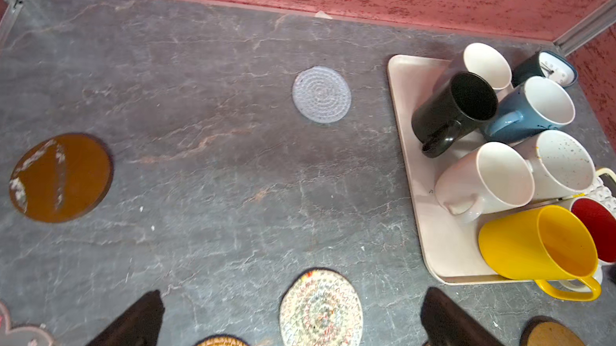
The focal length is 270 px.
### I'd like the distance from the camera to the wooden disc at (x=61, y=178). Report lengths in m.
0.337 meters

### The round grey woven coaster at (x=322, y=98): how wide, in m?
0.103 meters

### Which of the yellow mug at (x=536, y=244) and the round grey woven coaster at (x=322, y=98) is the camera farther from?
the round grey woven coaster

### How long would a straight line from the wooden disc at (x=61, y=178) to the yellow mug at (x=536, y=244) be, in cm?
58.9 centimeters

